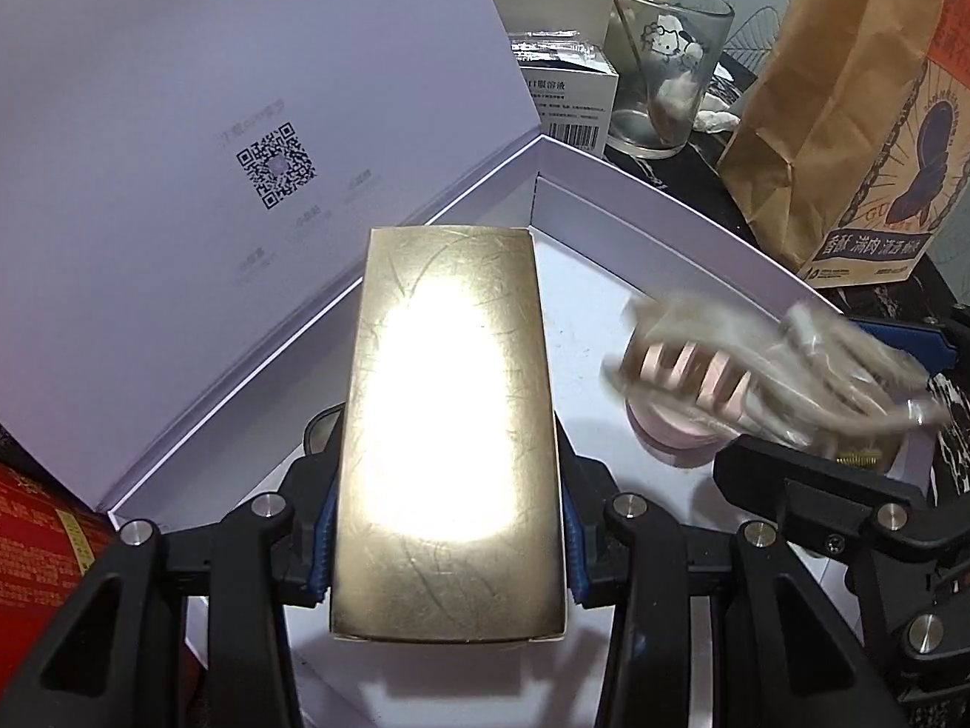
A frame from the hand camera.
required jaw opening for the gold bar-shaped box (millimeters): 43
depth of the gold bar-shaped box (millimeters): 79
